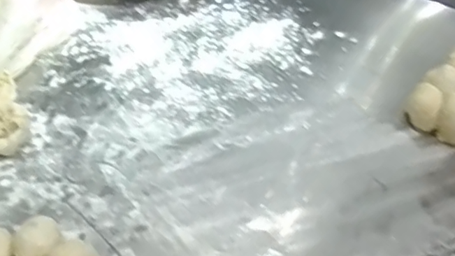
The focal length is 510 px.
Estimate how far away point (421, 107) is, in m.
0.562
